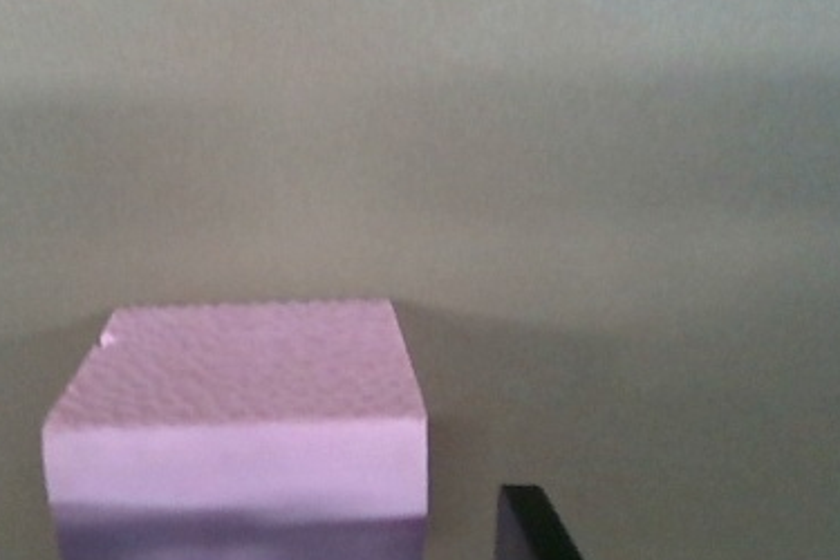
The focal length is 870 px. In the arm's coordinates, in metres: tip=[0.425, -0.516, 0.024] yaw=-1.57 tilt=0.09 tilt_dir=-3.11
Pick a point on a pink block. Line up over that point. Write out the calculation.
Pink block: at (238, 505)
Going straight down, the gripper lands at: (243, 528)
Offset right in the image ≈ 0.001 m
Offset up in the image ≈ 0.023 m
Image right, in the arm's axes = (cos(yaw), sin(yaw)) = (cos(-1.57), sin(-1.57)) = (0.001, -1.000)
Image up, in the arm's axes = (-sin(yaw), cos(yaw)) = (1.000, 0.001)
Move = offset right × image right + offset up × image up = 0.001 × (0.001, -1.000) + 0.023 × (1.000, 0.001) = (0.023, -0.001) m
New position = tip + move = (0.425, -0.516) + (0.023, -0.001) = (0.448, -0.517) m
Distance to move = √(0.023² + (-0.001)²) = 0.023 m
Lined up before moving (within 0.02 m)? 0.023 ≥ 0.02, so no
